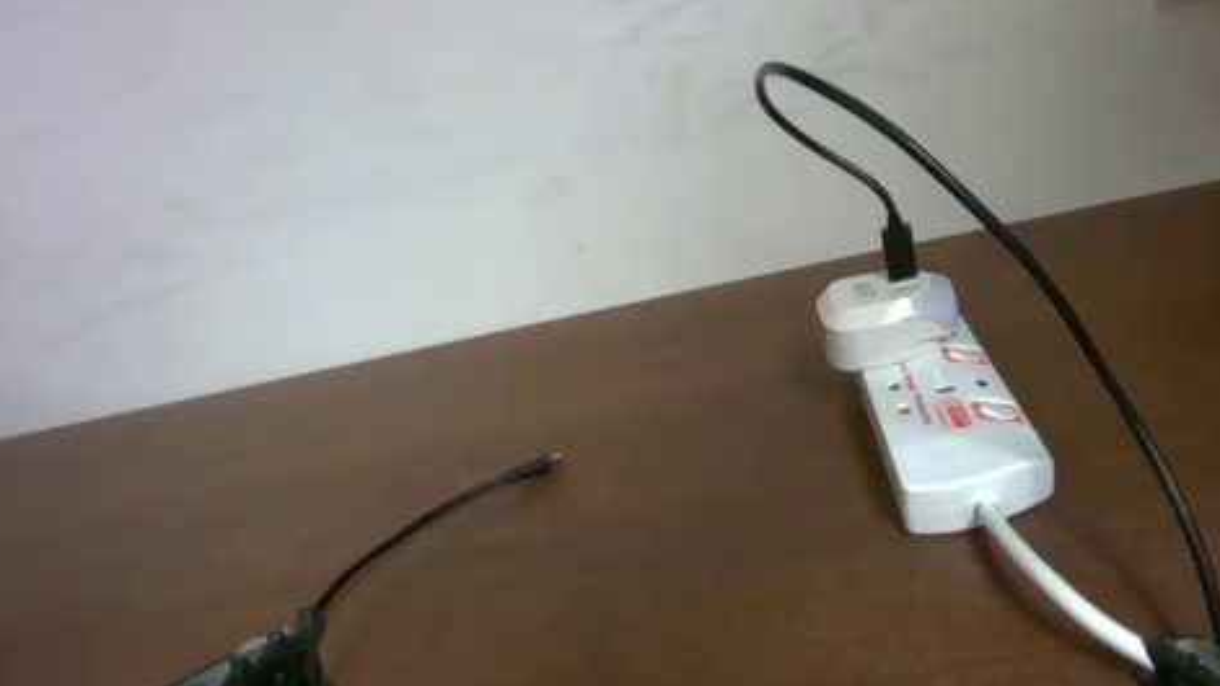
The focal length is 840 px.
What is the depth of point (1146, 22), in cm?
55.2
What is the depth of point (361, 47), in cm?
53.7
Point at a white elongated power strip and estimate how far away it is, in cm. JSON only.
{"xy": [964, 451], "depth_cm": 35.4}
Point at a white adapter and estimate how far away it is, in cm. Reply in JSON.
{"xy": [884, 317], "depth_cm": 41.8}
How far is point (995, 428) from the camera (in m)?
0.363
